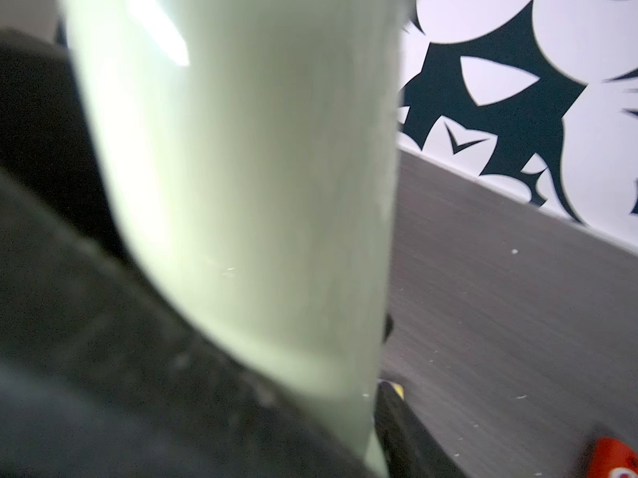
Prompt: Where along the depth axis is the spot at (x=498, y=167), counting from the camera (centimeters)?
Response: Maybe 52.3 centimeters.

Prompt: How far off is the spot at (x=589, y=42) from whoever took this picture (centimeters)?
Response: Close to 36.0 centimeters.

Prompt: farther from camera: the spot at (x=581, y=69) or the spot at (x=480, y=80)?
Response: It's the spot at (x=480, y=80).

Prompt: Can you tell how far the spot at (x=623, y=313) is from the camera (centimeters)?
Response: Its depth is about 40.5 centimeters.

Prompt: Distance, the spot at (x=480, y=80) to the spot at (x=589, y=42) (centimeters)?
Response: It's about 12.3 centimeters.

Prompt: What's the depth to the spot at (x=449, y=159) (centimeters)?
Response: Looks like 56.6 centimeters.

